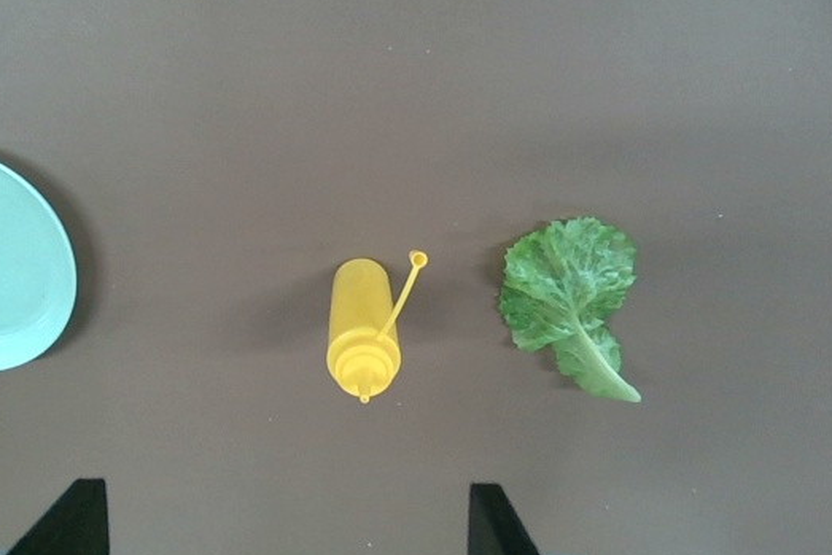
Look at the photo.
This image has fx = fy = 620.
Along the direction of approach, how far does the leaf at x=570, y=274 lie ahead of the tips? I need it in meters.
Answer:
That'd be 0.336 meters.
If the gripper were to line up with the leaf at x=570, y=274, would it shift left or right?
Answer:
Hmm, right.
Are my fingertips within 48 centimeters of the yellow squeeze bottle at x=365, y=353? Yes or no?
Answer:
yes
